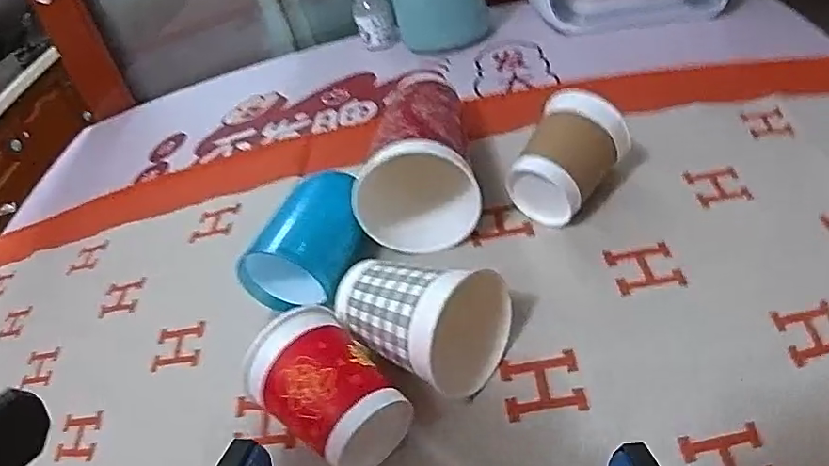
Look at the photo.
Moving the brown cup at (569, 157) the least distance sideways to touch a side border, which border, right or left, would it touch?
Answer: Right.
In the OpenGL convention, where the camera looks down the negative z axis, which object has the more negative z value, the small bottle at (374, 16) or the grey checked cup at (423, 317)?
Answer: The small bottle.
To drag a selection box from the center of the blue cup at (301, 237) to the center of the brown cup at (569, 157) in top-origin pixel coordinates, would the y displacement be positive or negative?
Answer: Negative.
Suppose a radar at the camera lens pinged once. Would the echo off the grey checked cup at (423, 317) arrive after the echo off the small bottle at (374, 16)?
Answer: No.
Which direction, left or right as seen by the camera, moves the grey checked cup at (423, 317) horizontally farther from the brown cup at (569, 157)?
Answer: Left.
